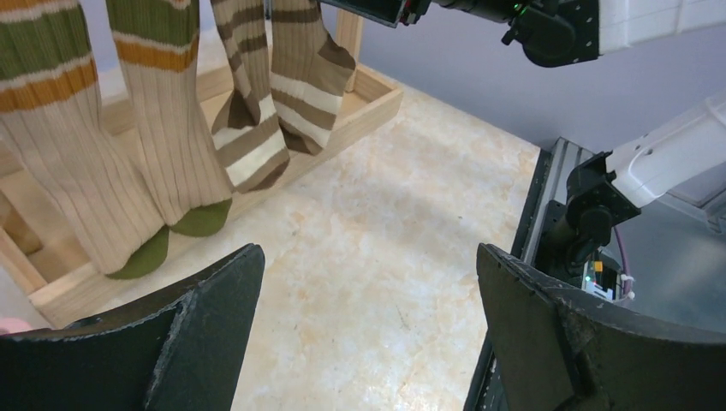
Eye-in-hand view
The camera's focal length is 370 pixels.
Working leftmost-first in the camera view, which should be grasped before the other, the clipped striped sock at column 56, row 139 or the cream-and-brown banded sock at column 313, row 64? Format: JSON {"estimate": "the clipped striped sock"}
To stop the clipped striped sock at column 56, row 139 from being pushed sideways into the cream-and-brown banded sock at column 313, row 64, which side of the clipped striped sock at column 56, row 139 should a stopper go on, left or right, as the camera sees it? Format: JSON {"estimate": "right"}
